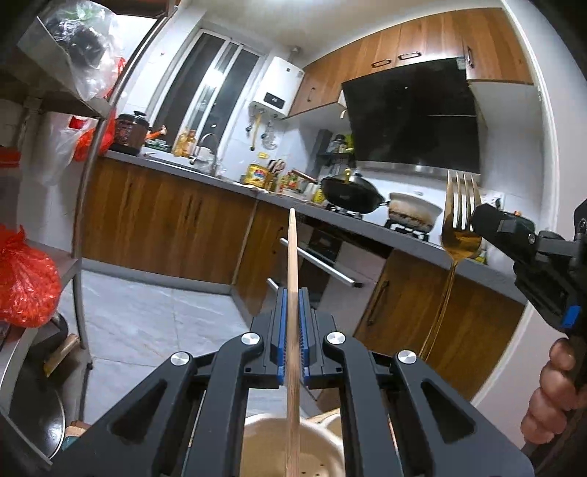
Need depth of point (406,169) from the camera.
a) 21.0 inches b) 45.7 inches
b
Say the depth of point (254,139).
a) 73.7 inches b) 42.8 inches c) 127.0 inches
a
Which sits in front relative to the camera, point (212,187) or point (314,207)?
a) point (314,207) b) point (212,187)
a
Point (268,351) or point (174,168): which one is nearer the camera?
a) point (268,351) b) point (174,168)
a
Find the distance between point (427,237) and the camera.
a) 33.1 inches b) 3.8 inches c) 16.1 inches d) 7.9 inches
a
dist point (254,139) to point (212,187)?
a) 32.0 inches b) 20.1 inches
a
